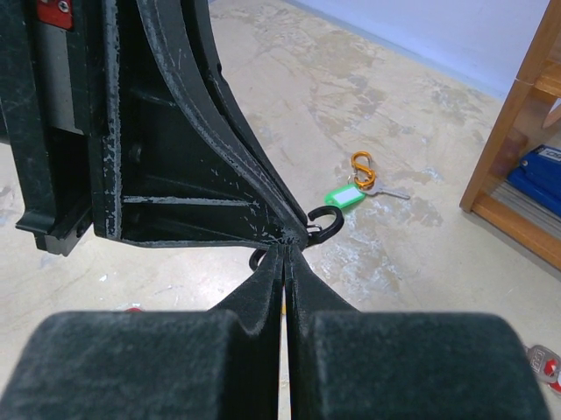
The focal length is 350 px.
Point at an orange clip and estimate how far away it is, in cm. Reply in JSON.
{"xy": [366, 184], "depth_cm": 36.2}
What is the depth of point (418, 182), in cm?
36.1
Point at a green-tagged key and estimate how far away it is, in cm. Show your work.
Position in the image: (345, 196)
Opposite edges: (326, 203), (359, 190)
Size in pixels = √((359 - 326)² + (203 - 190)²) = 35 px
Real size ≈ 3.8 cm
Depth = focal length × real size / size in pixels = 350 × 3.8 / 35 = 38.0 cm
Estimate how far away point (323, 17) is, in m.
0.570
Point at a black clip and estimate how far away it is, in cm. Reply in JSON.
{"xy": [318, 236], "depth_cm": 15.9}
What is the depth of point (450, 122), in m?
0.399
